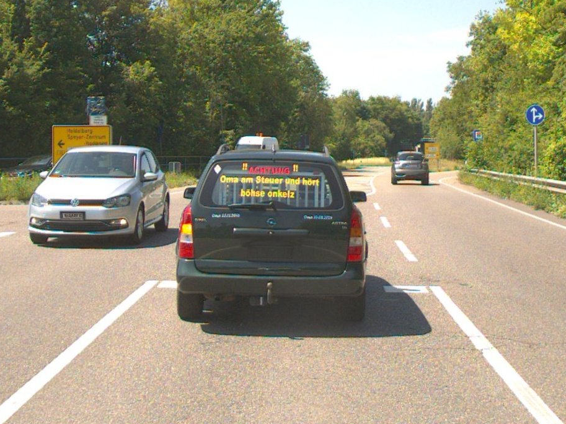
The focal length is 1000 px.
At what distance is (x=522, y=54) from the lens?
43.9 meters

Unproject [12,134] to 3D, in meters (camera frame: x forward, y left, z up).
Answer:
(50.45, 13.56, 3.75)

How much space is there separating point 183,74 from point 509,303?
212 ft

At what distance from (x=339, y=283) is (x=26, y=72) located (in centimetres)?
4495

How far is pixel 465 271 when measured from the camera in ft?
40.7

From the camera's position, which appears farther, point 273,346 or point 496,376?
point 273,346

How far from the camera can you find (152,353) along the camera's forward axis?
24.3ft

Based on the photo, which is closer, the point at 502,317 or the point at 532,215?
the point at 502,317

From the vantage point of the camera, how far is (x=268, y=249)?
805 cm

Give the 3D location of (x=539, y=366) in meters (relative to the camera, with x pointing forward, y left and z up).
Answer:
(7.17, -1.83, -1.05)

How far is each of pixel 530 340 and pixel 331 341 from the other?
163cm

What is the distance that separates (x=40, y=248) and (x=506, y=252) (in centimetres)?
674

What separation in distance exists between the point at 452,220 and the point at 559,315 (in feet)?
39.9

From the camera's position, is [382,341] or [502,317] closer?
[382,341]

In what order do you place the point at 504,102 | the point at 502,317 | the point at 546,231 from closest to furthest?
the point at 502,317, the point at 546,231, the point at 504,102

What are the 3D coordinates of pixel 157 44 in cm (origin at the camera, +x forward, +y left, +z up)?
(6943, 870, 1113)

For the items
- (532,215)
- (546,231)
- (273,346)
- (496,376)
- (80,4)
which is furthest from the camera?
(80,4)

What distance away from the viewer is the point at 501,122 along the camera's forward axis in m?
47.3

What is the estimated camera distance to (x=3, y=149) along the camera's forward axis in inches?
1986

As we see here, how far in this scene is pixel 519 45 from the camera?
49793 millimetres

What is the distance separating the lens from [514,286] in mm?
11205

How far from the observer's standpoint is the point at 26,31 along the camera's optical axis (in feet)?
180

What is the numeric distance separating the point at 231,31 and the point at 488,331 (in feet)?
215
